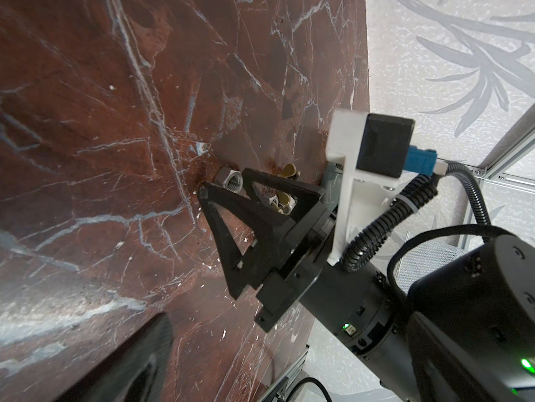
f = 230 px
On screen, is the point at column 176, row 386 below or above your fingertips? below
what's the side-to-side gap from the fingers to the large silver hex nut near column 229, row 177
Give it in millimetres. 51 to the left
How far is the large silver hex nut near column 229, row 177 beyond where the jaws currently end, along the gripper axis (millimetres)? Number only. 117
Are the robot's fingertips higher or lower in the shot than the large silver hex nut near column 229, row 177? lower
